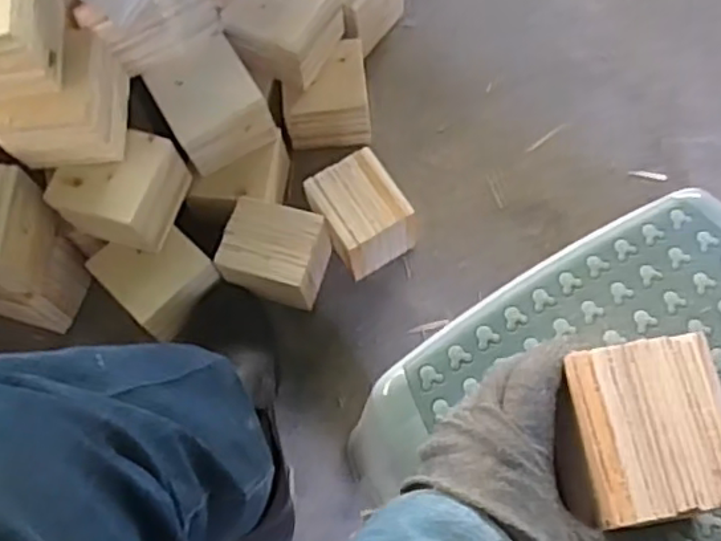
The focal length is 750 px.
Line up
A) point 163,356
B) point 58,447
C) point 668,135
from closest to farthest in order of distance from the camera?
1. point 58,447
2. point 163,356
3. point 668,135

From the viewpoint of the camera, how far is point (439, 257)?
0.846 m

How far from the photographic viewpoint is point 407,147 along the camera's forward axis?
918 mm

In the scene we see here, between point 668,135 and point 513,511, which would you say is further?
point 668,135

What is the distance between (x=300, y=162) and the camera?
0.924 meters

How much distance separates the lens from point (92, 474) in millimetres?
356

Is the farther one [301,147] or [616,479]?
[301,147]

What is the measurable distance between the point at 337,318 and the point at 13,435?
525 millimetres

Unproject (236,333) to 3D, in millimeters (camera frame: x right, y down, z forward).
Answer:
(-135, 69, 829)

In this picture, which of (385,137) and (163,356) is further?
(385,137)

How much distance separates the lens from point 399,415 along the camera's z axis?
19.57 inches

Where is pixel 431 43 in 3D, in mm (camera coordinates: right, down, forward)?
(92, -294, 973)

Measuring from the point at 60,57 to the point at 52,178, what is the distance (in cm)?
12.0

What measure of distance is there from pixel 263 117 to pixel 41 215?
0.245 m

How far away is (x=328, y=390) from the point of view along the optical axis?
805 millimetres

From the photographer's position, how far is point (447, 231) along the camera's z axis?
860mm

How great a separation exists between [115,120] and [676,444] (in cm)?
58.6

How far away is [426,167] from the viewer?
2.960 feet

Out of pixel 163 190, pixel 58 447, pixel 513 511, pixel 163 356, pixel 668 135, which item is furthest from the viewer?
pixel 668 135

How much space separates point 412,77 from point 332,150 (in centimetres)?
14.5

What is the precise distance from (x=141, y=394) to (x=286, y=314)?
297mm

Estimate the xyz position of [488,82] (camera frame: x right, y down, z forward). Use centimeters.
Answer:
(15.9, -23.3, 93.0)

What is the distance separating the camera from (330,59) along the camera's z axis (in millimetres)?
861
